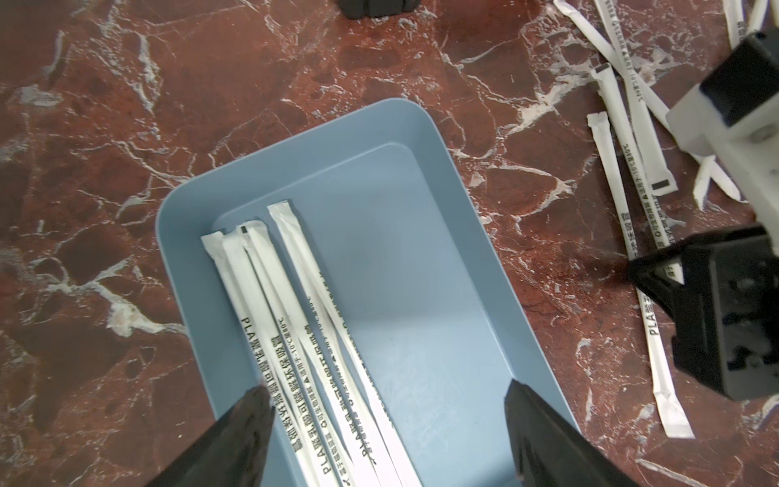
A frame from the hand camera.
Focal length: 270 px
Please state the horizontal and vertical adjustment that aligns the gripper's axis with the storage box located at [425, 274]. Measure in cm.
2.7 cm right; 2.5 cm down
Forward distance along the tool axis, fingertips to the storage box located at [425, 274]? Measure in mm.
109 mm
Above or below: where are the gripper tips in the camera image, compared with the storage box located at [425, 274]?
below
